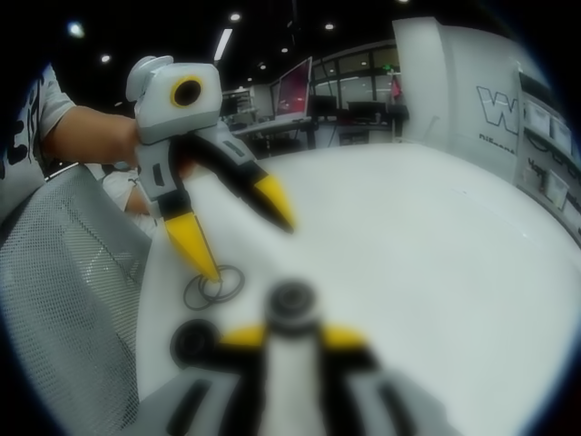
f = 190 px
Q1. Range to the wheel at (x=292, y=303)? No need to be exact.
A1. 5 inches.

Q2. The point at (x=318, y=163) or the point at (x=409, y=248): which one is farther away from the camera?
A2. The point at (x=318, y=163).

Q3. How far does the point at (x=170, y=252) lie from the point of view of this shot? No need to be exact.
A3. 8 inches.

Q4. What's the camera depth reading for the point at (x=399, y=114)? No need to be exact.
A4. 66 inches.

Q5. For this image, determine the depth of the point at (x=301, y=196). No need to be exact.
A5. 12 inches.

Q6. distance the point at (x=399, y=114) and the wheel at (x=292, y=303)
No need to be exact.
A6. 96 inches.

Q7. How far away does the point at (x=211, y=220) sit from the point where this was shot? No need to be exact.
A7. 11 inches.

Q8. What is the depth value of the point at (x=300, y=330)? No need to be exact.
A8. 5 inches.

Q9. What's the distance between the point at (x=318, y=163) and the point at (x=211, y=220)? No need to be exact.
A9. 12 inches.

